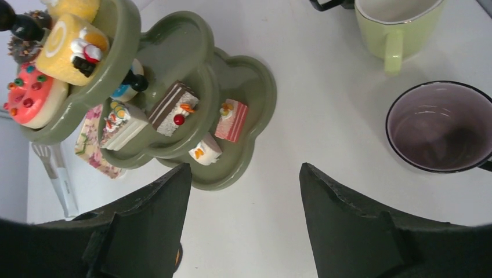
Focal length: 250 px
Query: Does the mug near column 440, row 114 come before or after the image centre in a left-to-right scan?
[1] before
[2] after
Result: [2] after
Query: Which side edge, right or left, could the handle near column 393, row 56 reach only after the longer sideways trip?
[1] right
[2] left
Result: [2] left
Query: To slide the mug toward the centre of the photo, which side of it should you push on, right or left?
[1] left
[2] right
Result: [2] right
Query: Counting everything to the gripper's left as seen by the camera, is the handle one of the things counted?
[1] no
[2] yes
Result: [1] no
